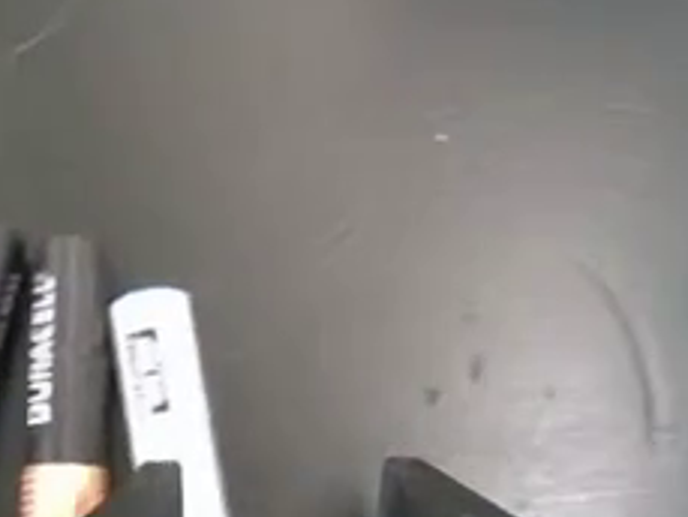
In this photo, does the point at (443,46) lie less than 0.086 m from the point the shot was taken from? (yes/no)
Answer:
No.
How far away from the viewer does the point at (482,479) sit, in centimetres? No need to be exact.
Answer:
Around 13 cm.
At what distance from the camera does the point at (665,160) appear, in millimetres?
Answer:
Around 149 mm.
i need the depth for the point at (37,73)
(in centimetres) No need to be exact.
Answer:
Around 15 cm.
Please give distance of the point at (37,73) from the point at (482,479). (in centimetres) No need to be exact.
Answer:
Around 9 cm.
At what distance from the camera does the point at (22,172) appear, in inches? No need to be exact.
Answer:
Around 5 in.
